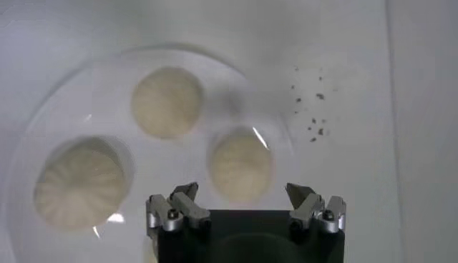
The distance from the camera to the cream-white domed bun at pixel 166,105 comes out to 0.292 metres.
The breadth of the cream-white domed bun at pixel 166,105 is about 0.082 metres.
Between the cream-white domed bun at pixel 166,105 and the plate at pixel 84,111, the distance is 0.089 metres.
The depth of the plate is 0.259 metres.
